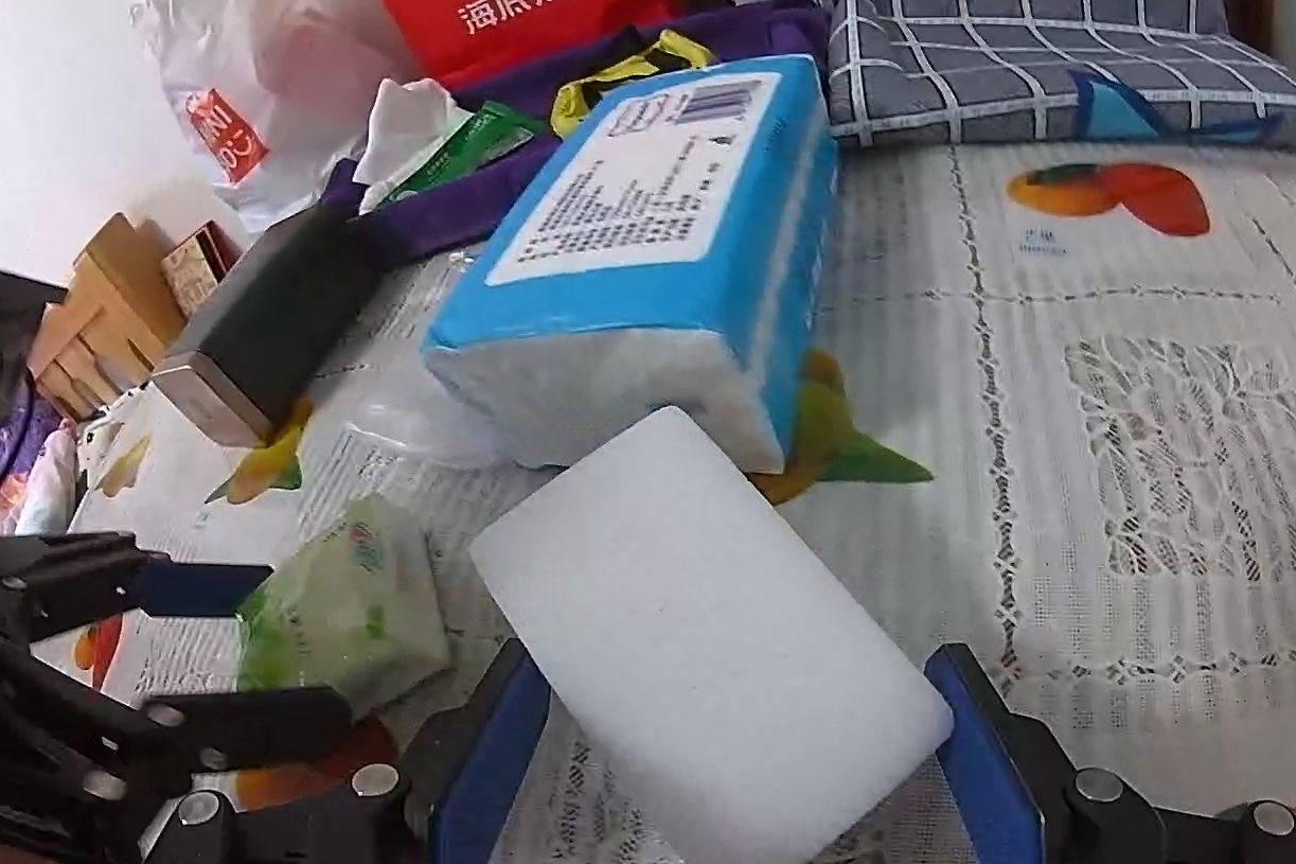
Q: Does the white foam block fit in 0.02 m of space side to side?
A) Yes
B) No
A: B)
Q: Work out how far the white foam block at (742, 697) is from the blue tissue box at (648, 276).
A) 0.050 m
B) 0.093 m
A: B)
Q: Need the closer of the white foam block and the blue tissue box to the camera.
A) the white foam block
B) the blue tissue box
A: A)
